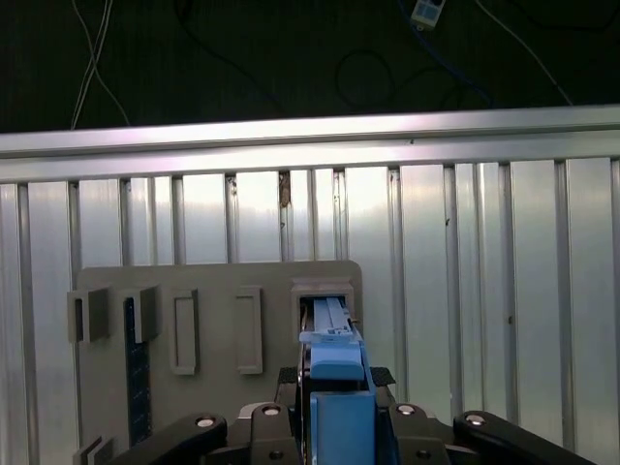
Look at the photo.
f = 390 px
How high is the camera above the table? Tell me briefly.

The camera is at 277 mm.

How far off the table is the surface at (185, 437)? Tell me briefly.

Its height is 179 mm.

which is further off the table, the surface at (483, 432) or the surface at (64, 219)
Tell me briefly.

It's the surface at (483, 432).

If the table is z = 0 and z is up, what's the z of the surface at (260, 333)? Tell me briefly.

Its height is 19 mm.

